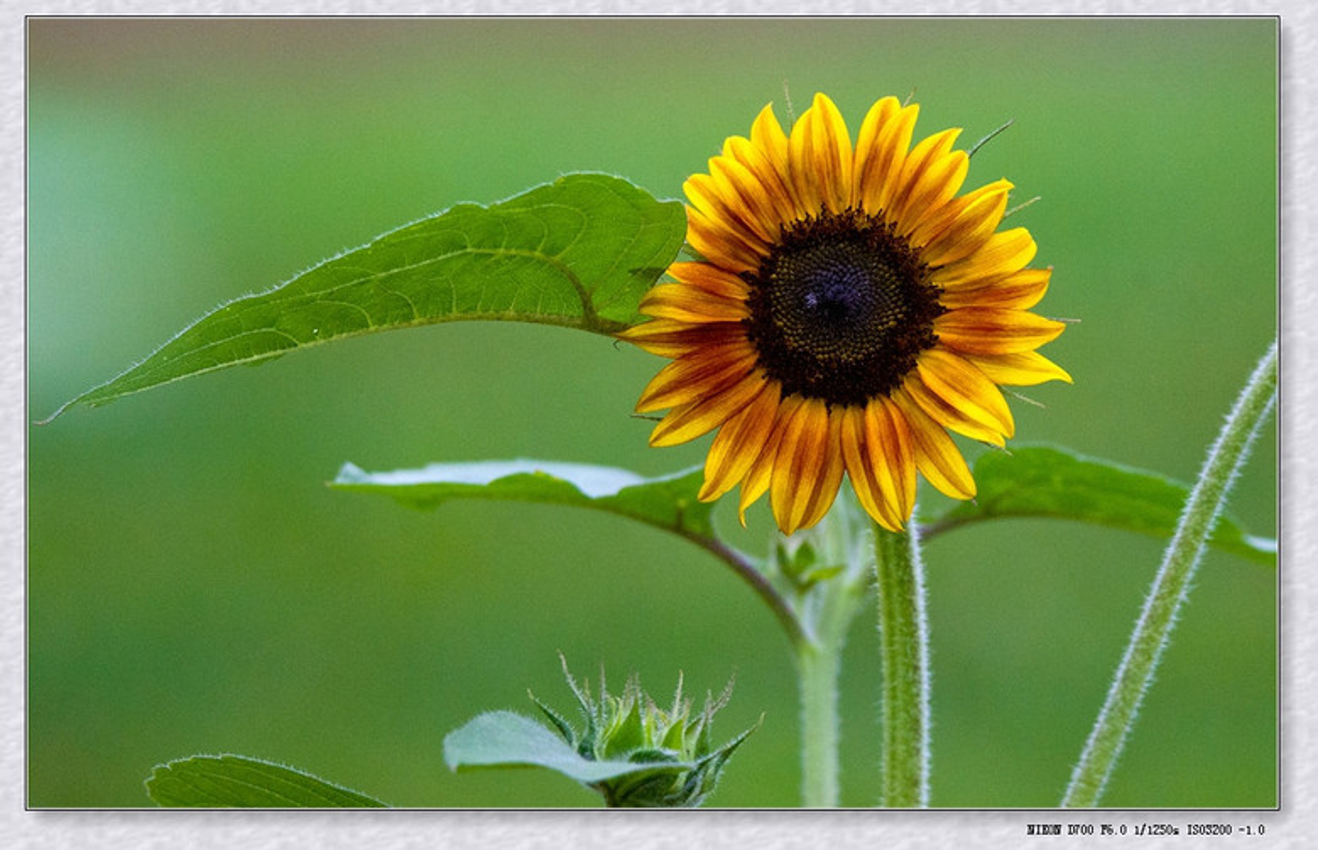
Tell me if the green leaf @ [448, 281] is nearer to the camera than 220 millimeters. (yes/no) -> No
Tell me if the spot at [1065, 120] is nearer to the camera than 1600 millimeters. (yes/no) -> Yes
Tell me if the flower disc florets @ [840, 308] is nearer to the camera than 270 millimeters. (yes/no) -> No
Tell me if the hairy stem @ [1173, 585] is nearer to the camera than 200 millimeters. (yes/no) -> No
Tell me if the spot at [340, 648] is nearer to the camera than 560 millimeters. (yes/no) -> No
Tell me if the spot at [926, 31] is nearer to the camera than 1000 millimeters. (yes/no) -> Yes
